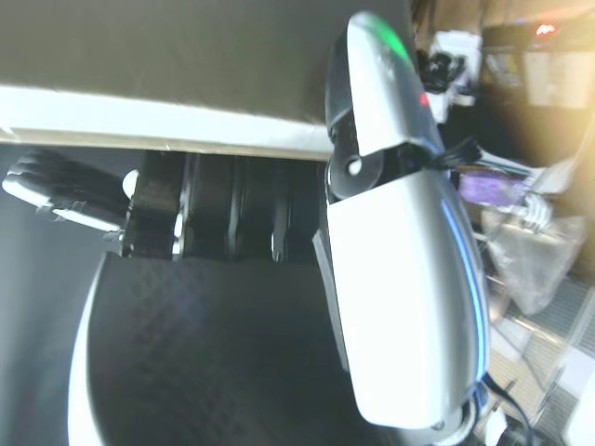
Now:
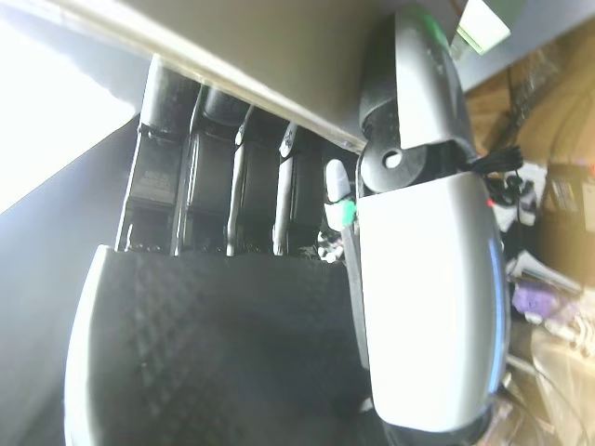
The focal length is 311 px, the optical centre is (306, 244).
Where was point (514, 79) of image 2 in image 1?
out of view
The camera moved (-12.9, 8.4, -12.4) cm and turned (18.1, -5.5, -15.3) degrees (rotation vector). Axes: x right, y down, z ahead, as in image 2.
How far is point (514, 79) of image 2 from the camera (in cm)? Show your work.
Same point in image 1: out of view, so can't triangulate
Depth by eye ≈ 82.7 cm
